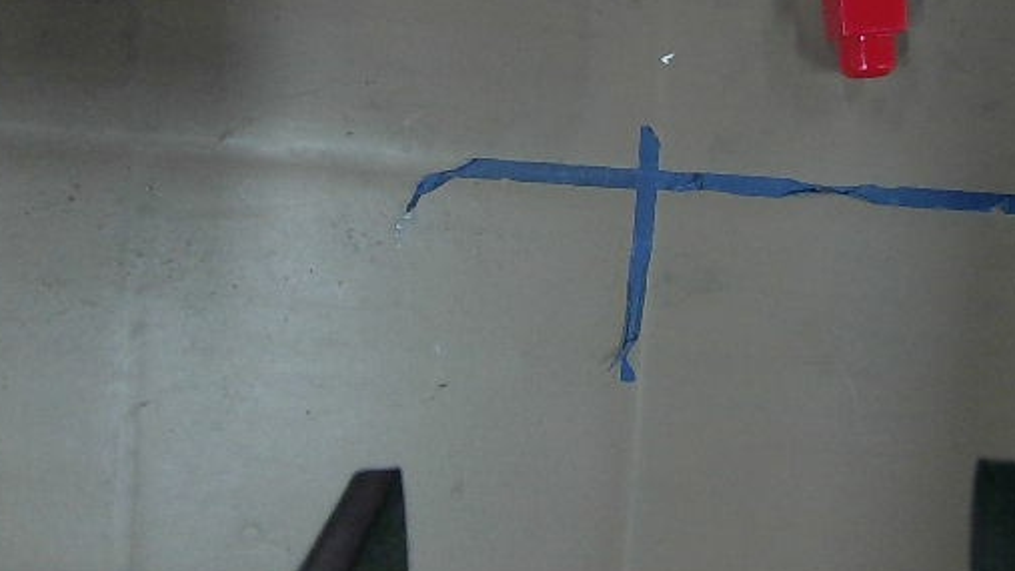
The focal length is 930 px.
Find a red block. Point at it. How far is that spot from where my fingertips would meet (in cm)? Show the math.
Where the fingertips would meet: at (683, 485), depth: about 16.0 cm
Red block: at (865, 5), depth: about 42.7 cm
Forward = object depth - fingertip depth = 42.7 - 16.0 = 26.7 cm
Right of the fingertips: about 10.3 cm
Down from the fingertips: about -12.4 cm
Straight-line distance = sqrt(forward^2 + right^2 + down^2) = sqrt(26.7^2 + 10.3^2 + (-12.4)^2) = 31.2 cm
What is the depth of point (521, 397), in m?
0.465
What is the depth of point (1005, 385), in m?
0.473
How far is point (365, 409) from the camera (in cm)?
46.3
